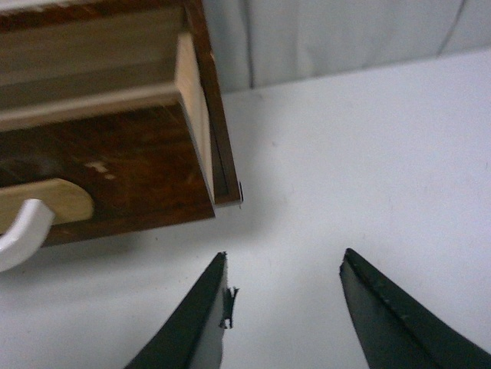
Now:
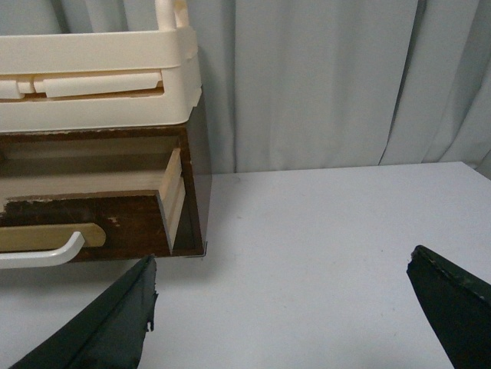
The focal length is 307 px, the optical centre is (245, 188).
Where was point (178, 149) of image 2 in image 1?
[188, 34]
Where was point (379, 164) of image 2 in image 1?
[441, 52]
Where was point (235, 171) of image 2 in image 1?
[251, 85]
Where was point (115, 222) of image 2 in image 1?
[104, 171]
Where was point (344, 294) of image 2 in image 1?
[453, 231]
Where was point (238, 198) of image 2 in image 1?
[266, 120]
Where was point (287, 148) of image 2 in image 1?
[320, 45]
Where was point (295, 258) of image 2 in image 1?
[367, 189]
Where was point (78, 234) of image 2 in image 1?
[35, 203]
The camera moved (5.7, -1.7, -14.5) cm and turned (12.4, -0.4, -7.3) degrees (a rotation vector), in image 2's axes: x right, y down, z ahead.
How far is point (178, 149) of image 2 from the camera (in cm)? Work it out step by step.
In image 1: (188, 34)
Lens distortion: small
Corrected for the turn = (188, 34) rotated by (-12.4, 0.4, 7.3) degrees = (209, 105)
Parallax in y = 105 - 149 = -44 px
Pixels from centre = 105 - 188 = -83 px
Depth = (focal length × move down - pixels from centre × move ahead) / parallax = (307 × (-1.7) - (-83) × (-14.5)) / (-44) = (-521.9 - 1203.5) / (-44) = -1725.4 / (-44) = 39.2 cm
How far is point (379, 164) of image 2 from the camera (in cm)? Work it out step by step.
In image 1: (441, 52)
Lens distortion: small
Corrected for the turn = (441, 52) rotated by (-12.4, 0.4, 7.3) degrees = (443, 149)
Parallax in x = 443 - 379 = 64 px
Pixels from centre = 443 - 245 = 198 px
Depth = (focal length × move right - pixels from centre × move ahead) / parallax = (307 × 5.7 - 198 × (-14.5)) / 64 = (1749.9 - (-2871)) / 64 = 4620.9 / 64 = 72.2 cm
